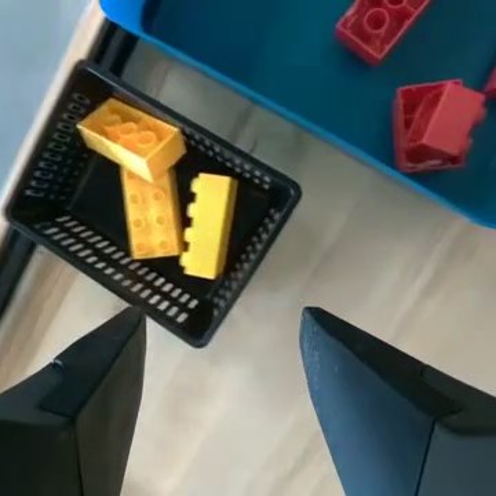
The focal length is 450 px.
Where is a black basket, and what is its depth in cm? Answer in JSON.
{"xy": [66, 201], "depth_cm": 32.5}
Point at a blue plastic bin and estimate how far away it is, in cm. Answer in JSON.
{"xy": [259, 42], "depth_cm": 29.0}
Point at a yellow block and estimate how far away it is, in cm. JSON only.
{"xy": [127, 135], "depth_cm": 28.0}
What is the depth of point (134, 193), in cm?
29.4
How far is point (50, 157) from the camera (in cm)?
28.9
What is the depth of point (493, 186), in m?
0.261
